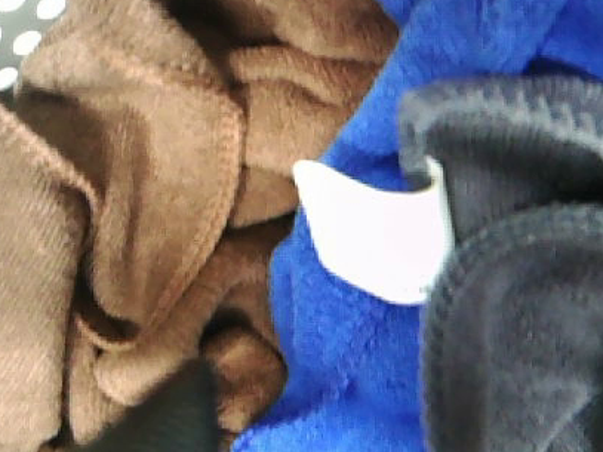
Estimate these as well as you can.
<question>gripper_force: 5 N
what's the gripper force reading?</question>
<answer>5 N</answer>
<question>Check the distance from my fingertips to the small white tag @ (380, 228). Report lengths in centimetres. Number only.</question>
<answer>3.0</answer>
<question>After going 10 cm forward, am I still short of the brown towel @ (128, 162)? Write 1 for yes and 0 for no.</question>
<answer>0</answer>
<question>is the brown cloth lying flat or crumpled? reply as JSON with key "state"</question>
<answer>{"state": "crumpled"}</answer>
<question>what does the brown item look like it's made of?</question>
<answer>soft, fuzzy fabric</answer>
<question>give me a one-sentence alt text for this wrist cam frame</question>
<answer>Close-up of rumpled brown, blue and dark grey cloths, with a white tag near the grey one.</answer>
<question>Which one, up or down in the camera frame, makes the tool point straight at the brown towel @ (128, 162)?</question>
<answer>up</answer>
